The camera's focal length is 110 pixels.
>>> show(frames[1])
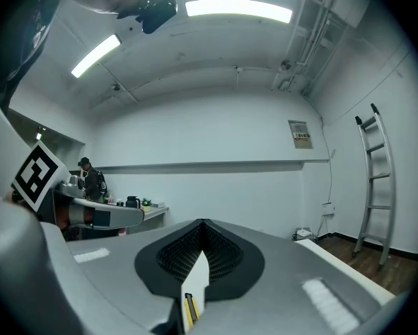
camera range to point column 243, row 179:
168 centimetres
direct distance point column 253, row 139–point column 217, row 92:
124 centimetres
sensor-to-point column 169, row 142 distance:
183 centimetres
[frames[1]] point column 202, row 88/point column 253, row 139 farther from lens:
Point column 202, row 88
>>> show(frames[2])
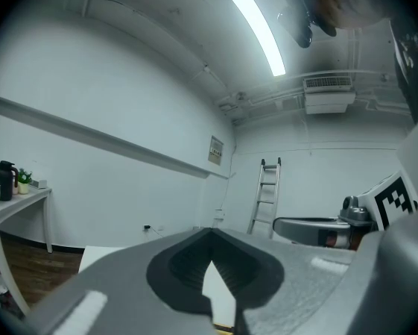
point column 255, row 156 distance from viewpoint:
255 centimetres
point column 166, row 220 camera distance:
168 centimetres
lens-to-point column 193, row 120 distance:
200 centimetres
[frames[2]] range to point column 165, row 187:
170 centimetres
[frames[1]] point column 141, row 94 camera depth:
193 centimetres
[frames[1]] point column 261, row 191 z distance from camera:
161 centimetres
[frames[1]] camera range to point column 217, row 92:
194 centimetres
